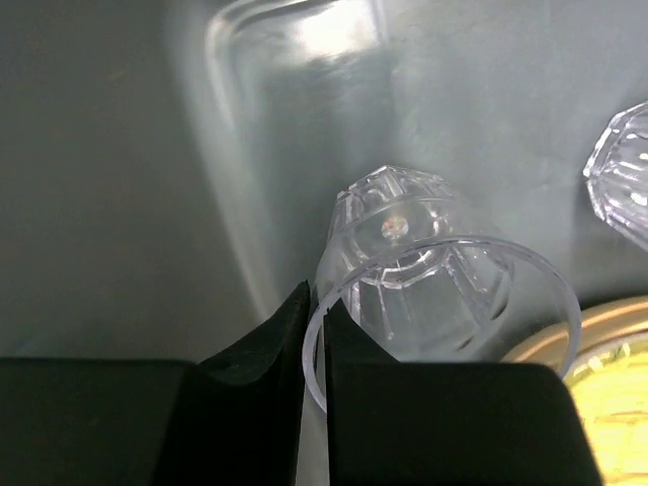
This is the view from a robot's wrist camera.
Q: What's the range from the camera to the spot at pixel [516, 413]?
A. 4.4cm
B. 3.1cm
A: B
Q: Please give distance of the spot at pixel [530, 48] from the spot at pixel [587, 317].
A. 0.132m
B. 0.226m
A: A
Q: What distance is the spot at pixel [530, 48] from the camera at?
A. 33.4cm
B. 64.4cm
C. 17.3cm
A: C
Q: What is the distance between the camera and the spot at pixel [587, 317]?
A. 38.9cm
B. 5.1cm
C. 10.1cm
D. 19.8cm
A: D
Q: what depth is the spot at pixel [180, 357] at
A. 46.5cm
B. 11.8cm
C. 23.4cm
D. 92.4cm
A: C
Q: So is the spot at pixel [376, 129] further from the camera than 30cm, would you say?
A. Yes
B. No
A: B
